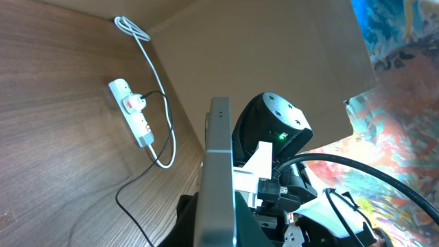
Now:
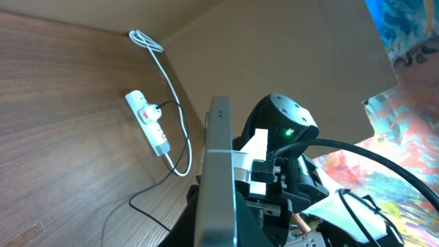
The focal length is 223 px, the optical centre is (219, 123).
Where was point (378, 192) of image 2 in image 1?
[353, 189]
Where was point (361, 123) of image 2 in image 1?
[341, 123]
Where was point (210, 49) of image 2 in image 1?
[199, 41]
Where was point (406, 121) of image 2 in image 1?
[382, 122]
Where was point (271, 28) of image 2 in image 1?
[260, 24]
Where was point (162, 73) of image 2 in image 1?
[148, 63]
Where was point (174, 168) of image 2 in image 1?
[157, 159]
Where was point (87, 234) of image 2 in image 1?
[64, 224]
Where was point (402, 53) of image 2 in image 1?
[382, 58]
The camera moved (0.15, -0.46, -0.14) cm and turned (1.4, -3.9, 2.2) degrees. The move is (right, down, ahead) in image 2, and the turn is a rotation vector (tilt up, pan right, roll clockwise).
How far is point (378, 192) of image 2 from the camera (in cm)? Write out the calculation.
Match in image 1: (353, 189)
Lens distortion: small
Without the rotation = (353, 189) rotated by (-1.4, 3.9, -2.2) degrees = (378, 192)
Shift in x = 378 - 378 = 0 px, too small to triangulate
Depth by eye ~ 235.3 cm
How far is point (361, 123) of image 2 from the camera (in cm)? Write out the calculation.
Match in image 1: (341, 123)
Lens distortion: small
Without the rotation = (341, 123) rotated by (-1.4, 3.9, -2.2) degrees = (362, 123)
Shift in x = 362 - 361 = 1 px, too small to triangulate
Depth by eye ~ 91.2 cm
